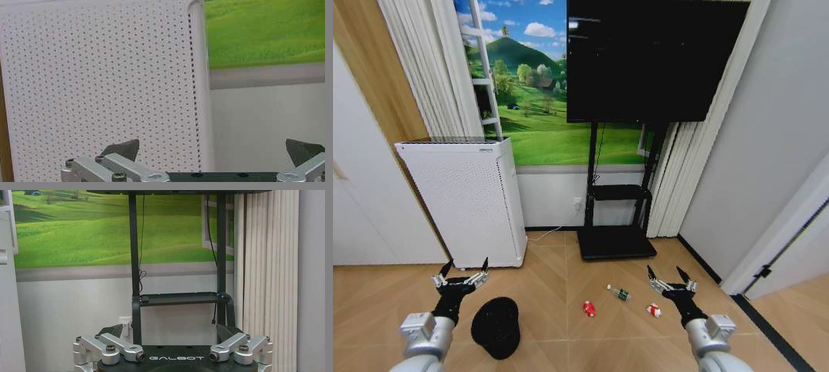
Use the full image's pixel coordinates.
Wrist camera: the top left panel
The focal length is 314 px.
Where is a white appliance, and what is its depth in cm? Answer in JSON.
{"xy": [99, 109], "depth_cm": 83.4}
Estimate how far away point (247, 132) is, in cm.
133.4
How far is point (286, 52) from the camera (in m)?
1.283
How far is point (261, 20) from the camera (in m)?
1.281
